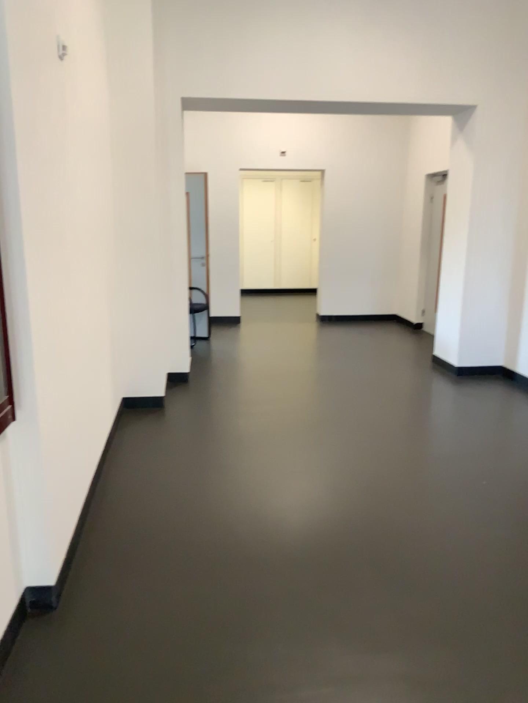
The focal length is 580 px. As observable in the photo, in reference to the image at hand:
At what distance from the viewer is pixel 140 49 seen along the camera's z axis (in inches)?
157

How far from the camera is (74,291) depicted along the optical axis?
2.84 metres

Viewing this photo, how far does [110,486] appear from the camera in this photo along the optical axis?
127 inches

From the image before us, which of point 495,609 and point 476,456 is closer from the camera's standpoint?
point 495,609

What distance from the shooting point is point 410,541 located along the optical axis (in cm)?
272

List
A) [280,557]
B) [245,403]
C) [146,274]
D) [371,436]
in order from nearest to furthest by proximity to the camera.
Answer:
[280,557], [371,436], [146,274], [245,403]

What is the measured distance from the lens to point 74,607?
2246 millimetres

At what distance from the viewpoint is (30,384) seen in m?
2.06

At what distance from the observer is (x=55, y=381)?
237 cm

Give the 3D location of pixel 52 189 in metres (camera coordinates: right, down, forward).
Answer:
(-0.87, -0.65, 2.38)

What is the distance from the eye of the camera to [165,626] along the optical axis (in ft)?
7.04

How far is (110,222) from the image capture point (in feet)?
13.6

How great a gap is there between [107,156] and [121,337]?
1278 mm

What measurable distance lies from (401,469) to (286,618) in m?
1.52

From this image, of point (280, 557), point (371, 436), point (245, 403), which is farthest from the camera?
point (245, 403)

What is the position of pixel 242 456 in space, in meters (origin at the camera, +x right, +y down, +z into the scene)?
(-0.14, 0.67, 3.66)

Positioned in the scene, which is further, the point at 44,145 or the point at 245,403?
the point at 245,403

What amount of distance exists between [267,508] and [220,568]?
56 centimetres

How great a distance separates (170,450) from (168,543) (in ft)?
3.61

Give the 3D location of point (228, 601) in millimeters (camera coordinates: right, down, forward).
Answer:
(-144, 987, 2285)

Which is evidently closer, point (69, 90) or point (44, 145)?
point (44, 145)

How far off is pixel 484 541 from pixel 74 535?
1.89 meters

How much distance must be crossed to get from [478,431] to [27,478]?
3.11 meters
